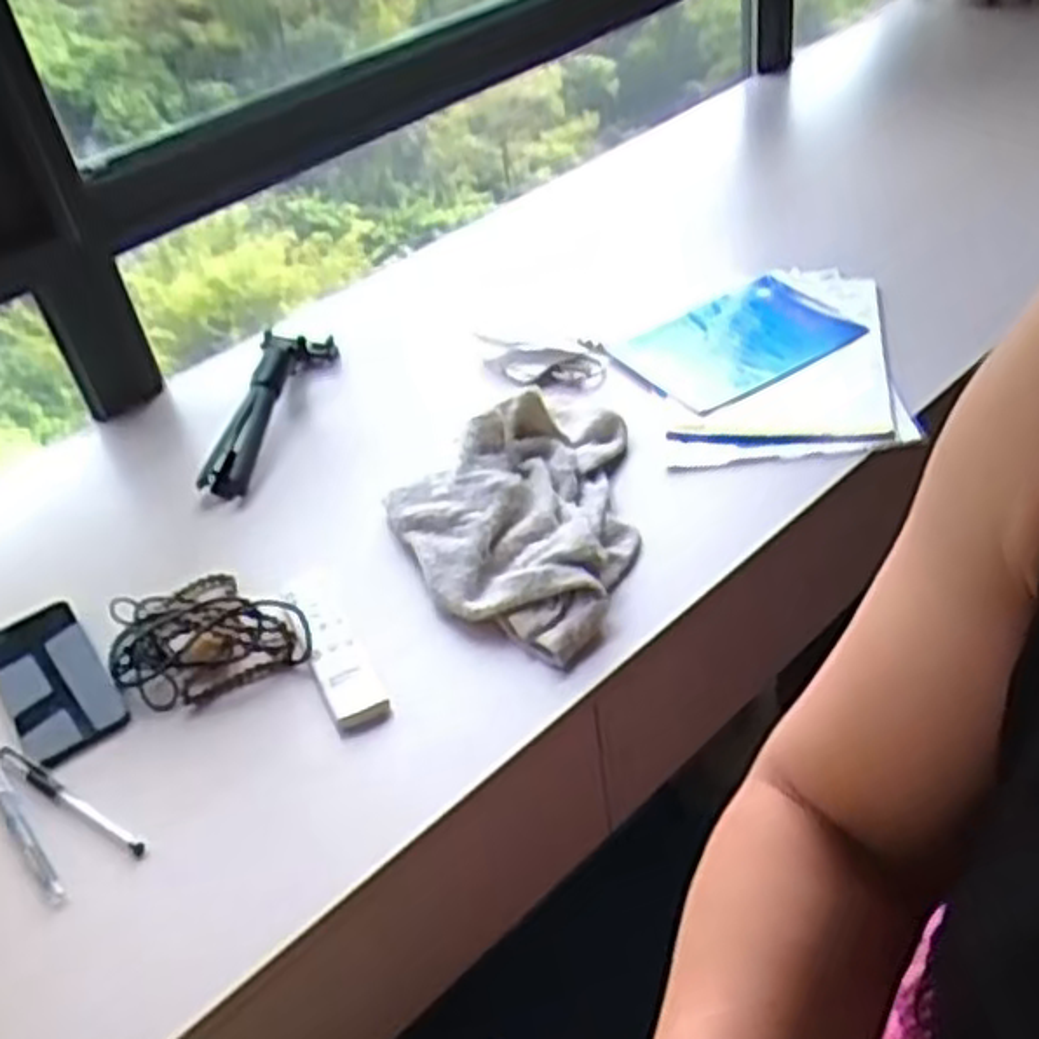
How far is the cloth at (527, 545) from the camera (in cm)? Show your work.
Opposite edges: (578, 407), (472, 623)
True span ≈ 19.1 cm
Span in the image = √((578 − 472)² + (623 − 407)²) = 241 px
Focal length ≈ 1070 px
Depth = focal length × true span / span in the image = 1070 × 19.1 / 241 = 84.8 cm
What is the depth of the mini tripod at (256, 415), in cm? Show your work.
Opposite edges: (306, 337), (201, 491)
True span ≈ 17.9 cm
Span in the image = √((306 − 201)² + (491 − 337)²) = 186 px
Depth = focal length × true span / span in the image = 1070 × 17.9 / 186 = 103.0 cm
